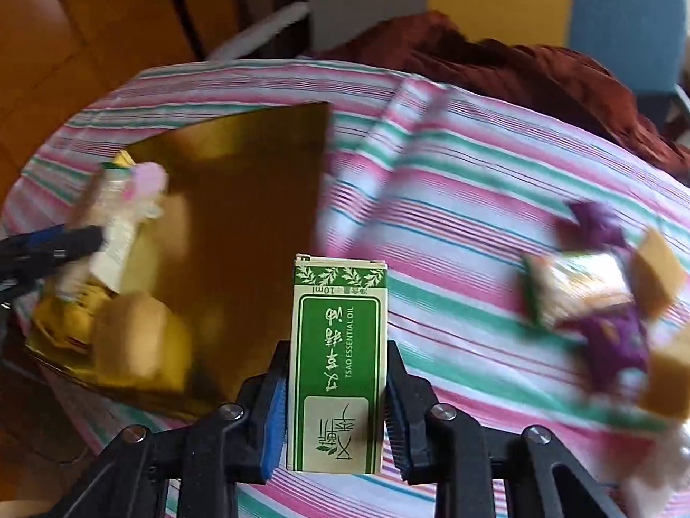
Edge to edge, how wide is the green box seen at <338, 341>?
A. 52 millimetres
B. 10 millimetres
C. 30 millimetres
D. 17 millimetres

C

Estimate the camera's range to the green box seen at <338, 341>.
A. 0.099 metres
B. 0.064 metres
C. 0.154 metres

A

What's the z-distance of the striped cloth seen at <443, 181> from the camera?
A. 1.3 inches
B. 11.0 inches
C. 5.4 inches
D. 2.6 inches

B

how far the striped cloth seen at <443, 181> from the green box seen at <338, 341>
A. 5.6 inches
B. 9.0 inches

B

